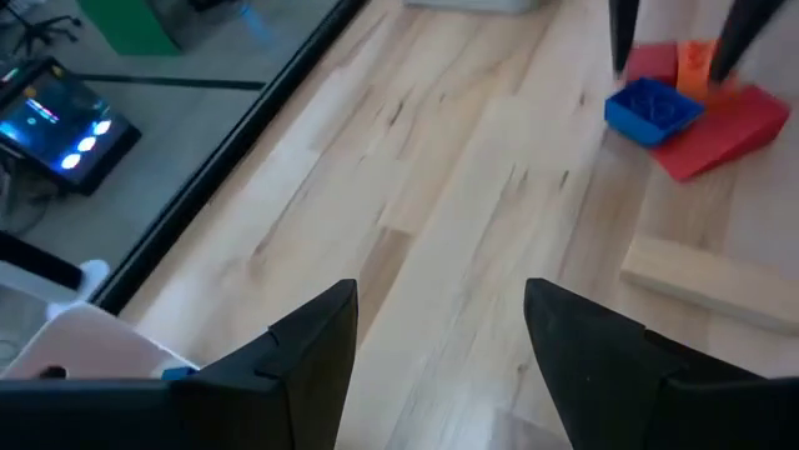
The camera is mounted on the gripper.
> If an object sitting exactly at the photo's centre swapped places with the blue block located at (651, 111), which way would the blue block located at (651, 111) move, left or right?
left
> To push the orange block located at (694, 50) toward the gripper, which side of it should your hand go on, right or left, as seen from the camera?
right
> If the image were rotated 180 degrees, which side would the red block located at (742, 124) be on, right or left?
left
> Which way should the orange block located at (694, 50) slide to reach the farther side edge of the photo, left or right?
left
